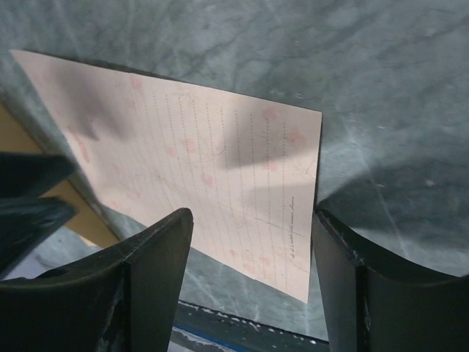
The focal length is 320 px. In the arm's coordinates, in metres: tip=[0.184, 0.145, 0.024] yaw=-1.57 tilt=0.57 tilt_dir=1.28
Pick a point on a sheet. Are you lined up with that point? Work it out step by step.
Sheet: at (180, 144)
Spot straight below the gripper: (270, 194)
Error right in the image: about -0.056 m
Error up in the image: about 0.011 m
Image right, in the arm's axes = (cos(yaw), sin(yaw)) = (cos(-1.57), sin(-1.57)) = (0.001, -1.000)
Image up, in the arm's axes = (-sin(yaw), cos(yaw)) = (1.000, 0.001)
Move = error right * image right + error up * image up = -0.056 * (0.001, -1.000) + 0.011 * (1.000, 0.001) = (0.011, 0.056) m
New position = tip + move = (0.184, 0.145) + (0.011, 0.056) = (0.195, 0.201) m
Length of the move = sqrt(0.011^2 + 0.056^2) = 0.057 m
Lined up (within 0.02 m)? 0.057 >= 0.02, so no
